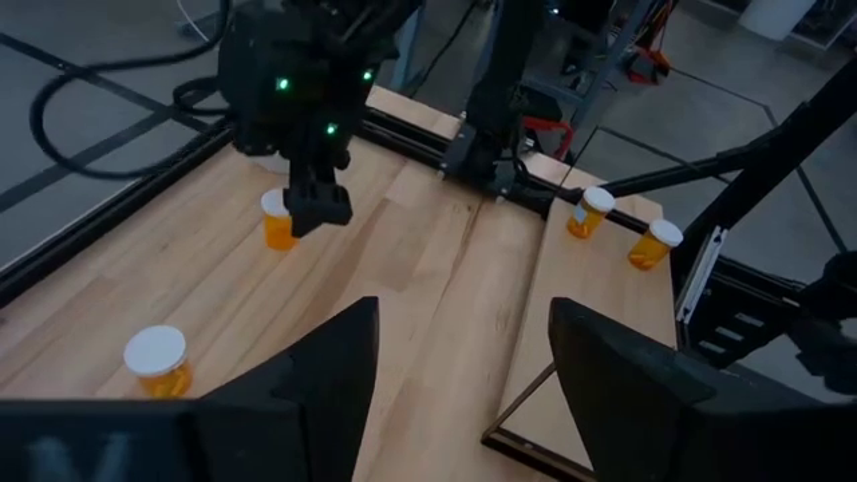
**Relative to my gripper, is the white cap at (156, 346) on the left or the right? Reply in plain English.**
Compared with the jaws, the white cap at (156, 346) is off to the left.

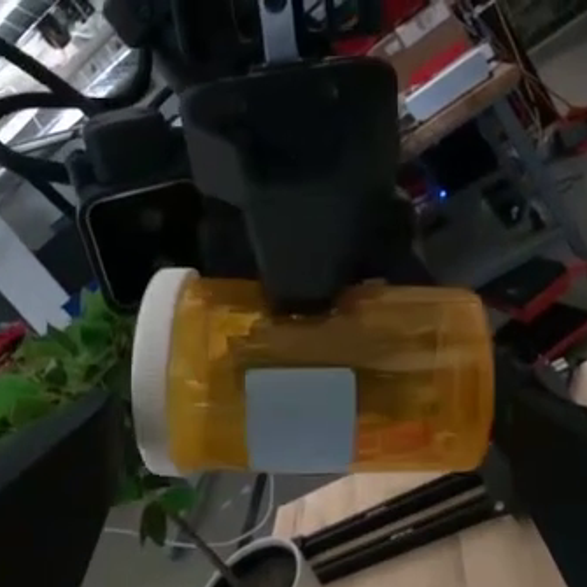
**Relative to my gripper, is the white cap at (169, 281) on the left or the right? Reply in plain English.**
Compared with the jaws, the white cap at (169, 281) is off to the left.

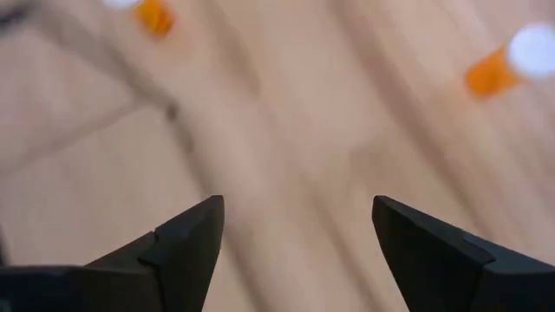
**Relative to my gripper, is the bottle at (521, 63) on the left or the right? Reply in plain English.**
Compared with the jaws, the bottle at (521, 63) is off to the right.

